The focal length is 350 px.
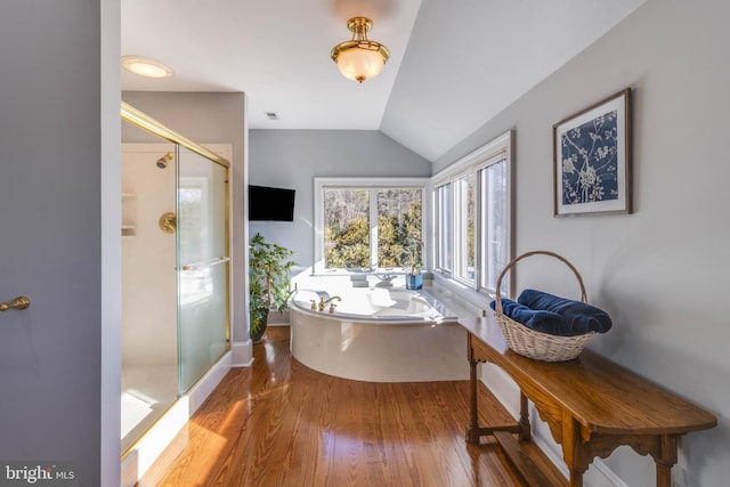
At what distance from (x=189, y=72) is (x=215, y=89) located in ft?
1.09

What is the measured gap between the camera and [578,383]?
1248mm

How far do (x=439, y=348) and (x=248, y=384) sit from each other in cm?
156

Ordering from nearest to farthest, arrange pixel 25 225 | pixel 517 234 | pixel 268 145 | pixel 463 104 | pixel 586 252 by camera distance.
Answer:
pixel 25 225
pixel 586 252
pixel 517 234
pixel 463 104
pixel 268 145

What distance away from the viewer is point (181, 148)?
2.40 metres

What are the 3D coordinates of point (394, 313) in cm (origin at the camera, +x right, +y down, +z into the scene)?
(32, 77, 386)

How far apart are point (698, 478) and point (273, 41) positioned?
9.56 feet

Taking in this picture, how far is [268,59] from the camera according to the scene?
255 centimetres

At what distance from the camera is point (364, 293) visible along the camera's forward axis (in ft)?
13.2

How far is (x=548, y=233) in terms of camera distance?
1.93 meters

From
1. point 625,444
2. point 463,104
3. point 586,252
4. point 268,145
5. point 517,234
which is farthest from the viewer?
point 268,145

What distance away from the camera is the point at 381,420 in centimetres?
225

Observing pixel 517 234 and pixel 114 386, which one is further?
pixel 517 234

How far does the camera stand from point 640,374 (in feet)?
4.33

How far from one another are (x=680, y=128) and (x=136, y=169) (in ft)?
10.6

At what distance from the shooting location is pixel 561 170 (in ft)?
5.81

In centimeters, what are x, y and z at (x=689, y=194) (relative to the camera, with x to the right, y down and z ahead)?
(105, -16, 112)

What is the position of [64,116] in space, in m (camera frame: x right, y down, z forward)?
(-1.17, -0.49, 1.35)

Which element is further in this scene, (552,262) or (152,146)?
(152,146)

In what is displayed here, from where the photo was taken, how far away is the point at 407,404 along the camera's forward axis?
2447 mm

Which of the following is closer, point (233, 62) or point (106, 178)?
point (106, 178)

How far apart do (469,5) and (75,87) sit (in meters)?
1.80

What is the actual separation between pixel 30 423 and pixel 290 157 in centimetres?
349
